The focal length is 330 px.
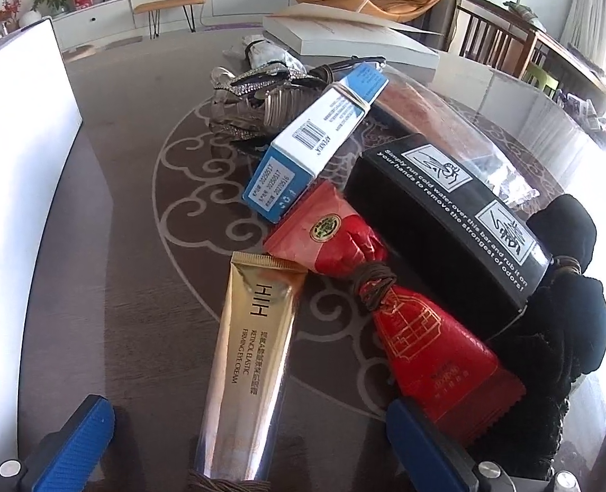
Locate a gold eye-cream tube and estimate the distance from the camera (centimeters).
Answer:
(242,379), 9.9 centimeters

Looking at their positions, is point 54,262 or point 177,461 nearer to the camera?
point 177,461

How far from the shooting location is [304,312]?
0.434 ft

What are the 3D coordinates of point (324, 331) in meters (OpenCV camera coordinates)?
(0.009, 0.034, 0.128)

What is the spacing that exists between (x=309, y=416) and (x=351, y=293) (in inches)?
2.21

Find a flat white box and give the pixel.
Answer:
(351,35)

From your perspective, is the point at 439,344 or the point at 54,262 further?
the point at 54,262

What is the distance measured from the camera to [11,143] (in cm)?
10.9

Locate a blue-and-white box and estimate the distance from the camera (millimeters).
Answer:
(316, 142), 136 millimeters

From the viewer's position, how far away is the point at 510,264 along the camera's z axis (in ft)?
0.402

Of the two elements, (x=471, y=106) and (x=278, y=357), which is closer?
(x=278, y=357)

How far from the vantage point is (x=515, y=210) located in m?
0.209

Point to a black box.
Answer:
[445,215]

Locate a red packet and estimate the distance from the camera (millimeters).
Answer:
(393,300), 110 millimeters

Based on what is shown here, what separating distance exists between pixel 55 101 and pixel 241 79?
13.7 centimetres

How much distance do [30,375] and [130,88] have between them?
26.5cm

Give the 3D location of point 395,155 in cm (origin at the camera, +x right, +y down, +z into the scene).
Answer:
(4.6, -4.5, 15.3)

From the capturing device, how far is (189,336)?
0.118m

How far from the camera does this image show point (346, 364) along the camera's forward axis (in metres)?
0.121

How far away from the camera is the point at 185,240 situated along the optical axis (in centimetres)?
14.7

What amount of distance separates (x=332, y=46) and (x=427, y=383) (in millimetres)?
363

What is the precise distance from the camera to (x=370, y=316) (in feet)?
0.446
